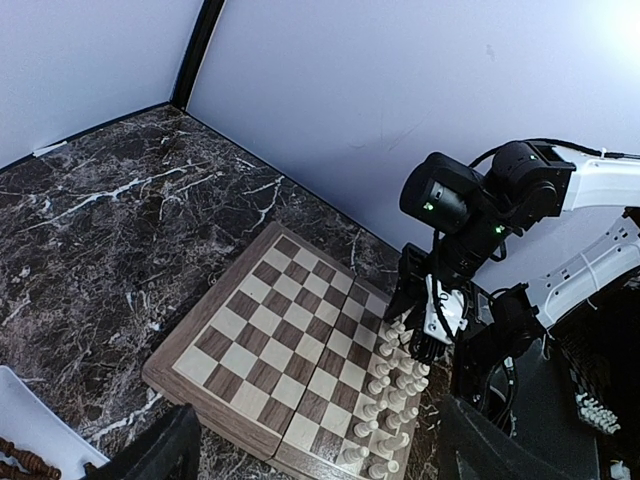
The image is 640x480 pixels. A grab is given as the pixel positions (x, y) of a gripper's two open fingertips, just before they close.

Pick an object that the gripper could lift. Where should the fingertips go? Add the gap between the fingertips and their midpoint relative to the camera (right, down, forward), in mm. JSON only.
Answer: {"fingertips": [[381, 431], [395, 459]], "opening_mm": 35, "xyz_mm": [80, 214, 311]}

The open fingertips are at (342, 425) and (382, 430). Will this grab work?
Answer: Yes

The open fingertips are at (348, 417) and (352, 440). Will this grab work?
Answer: No

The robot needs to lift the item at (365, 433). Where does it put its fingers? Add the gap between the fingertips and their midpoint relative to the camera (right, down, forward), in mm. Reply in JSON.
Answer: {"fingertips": [[362, 416], [363, 441]], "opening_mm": 28, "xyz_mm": [53, 194, 318]}

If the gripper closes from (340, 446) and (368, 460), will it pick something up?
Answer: Yes

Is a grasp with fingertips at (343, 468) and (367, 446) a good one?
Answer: Yes

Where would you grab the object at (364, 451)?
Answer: [[342, 469], [365, 443]]

